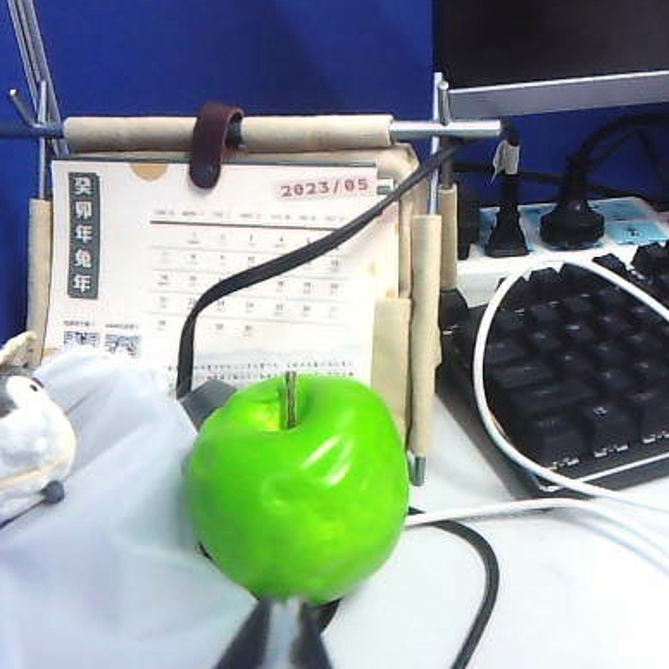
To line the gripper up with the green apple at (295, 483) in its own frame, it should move 13 mm to the left and 97 mm down.
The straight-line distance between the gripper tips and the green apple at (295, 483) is 162 mm.
